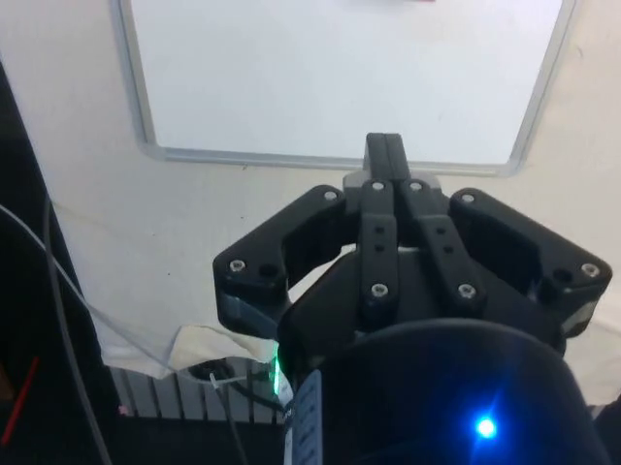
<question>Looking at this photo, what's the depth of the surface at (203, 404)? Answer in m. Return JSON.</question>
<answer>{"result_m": 1.024}</answer>
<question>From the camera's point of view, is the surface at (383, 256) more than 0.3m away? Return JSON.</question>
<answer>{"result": false}</answer>
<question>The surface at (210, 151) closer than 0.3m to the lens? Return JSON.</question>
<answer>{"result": false}</answer>
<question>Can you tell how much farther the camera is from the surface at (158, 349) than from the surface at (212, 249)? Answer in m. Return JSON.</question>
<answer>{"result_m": 0.161}</answer>
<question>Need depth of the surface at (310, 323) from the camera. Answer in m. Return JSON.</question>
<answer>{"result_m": 0.139}</answer>
